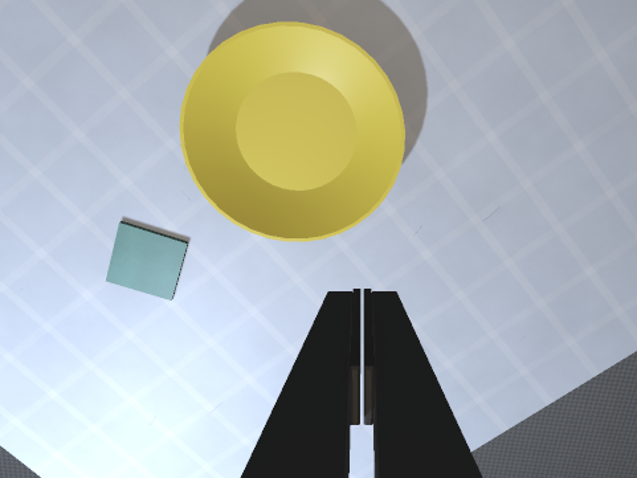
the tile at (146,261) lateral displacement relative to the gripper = 19.0cm left
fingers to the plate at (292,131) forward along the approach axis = 28.7cm
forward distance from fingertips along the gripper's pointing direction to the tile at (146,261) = 28.5cm
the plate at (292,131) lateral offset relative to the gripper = 5.8cm left
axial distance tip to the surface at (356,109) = 28.5cm
